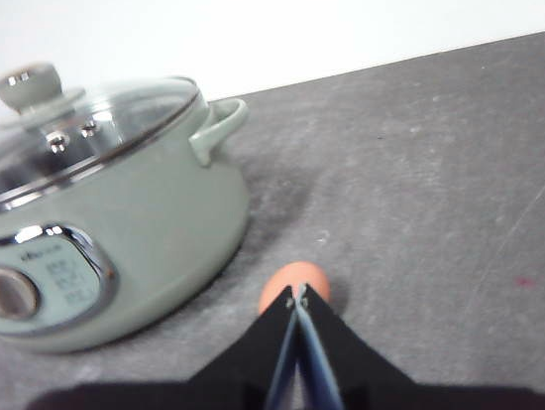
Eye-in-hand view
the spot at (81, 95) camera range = 37.4 cm
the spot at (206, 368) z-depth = 8.5 cm
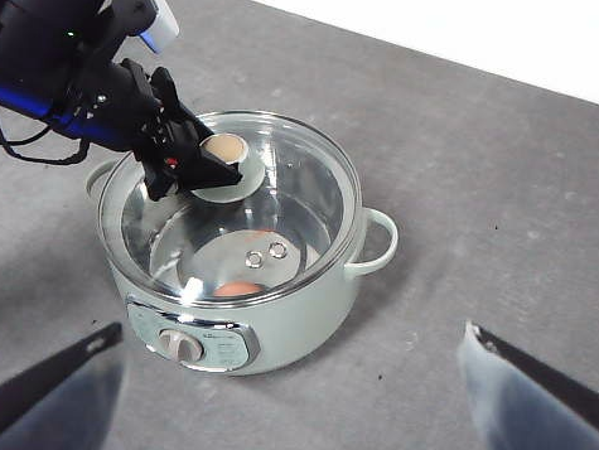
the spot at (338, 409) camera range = 52.9 cm
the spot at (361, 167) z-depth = 73.8 cm
